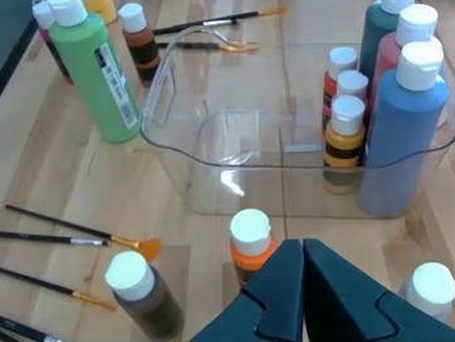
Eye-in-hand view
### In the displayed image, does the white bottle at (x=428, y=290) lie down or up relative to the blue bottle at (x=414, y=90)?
down

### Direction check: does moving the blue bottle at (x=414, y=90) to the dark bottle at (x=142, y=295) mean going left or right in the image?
left

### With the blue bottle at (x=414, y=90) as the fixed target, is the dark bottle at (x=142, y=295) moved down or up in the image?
up

